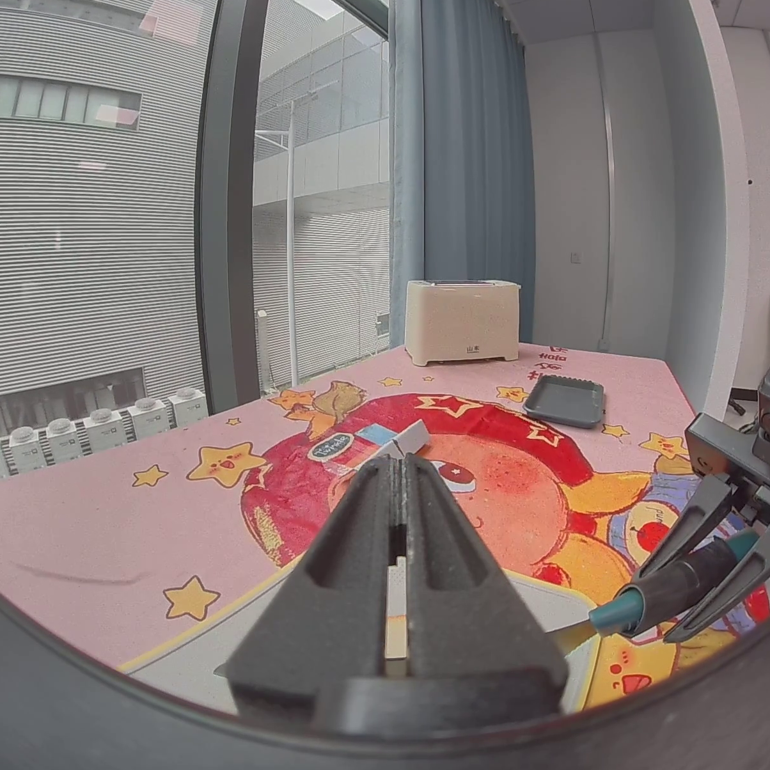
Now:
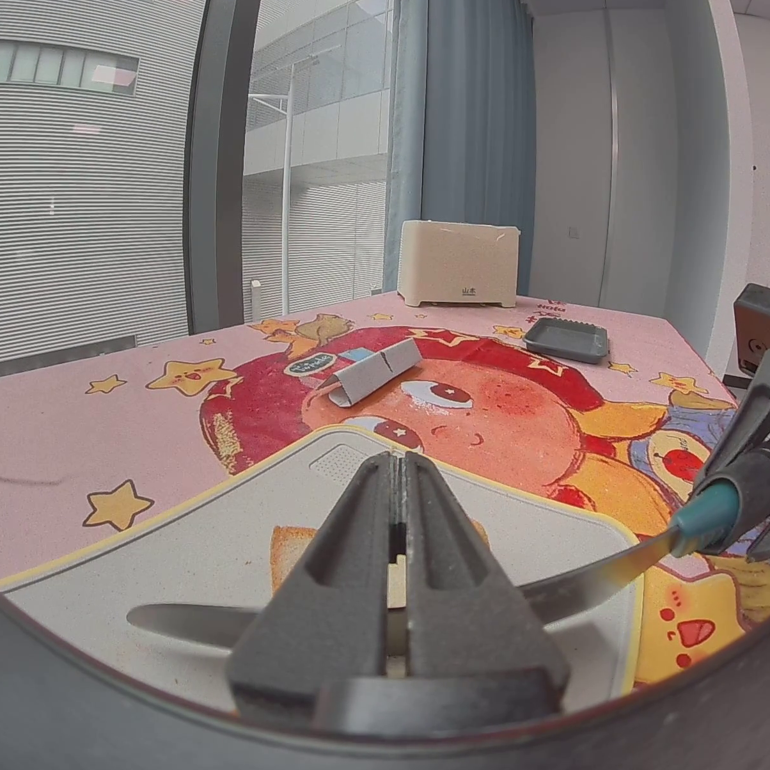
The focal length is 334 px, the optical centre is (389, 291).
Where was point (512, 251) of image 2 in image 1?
[513, 304]
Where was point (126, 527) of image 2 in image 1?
[203, 617]
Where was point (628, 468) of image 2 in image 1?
[604, 546]
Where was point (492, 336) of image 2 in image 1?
[495, 400]
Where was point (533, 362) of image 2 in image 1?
[532, 432]
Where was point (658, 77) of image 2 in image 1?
[650, 98]
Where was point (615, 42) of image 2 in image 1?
[606, 66]
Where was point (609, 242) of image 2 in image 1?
[610, 265]
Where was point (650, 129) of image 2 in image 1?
[645, 150]
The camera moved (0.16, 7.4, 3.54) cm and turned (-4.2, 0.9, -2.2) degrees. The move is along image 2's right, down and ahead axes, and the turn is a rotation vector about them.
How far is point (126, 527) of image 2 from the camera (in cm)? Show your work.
Match in image 1: (203, 617)
Lens distortion: too large to triangulate
Estimated depth ≈ 11.0 cm
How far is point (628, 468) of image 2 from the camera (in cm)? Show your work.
Match in image 1: (604, 546)
Lens distortion: too large to triangulate
Estimated depth ≈ 17.2 cm
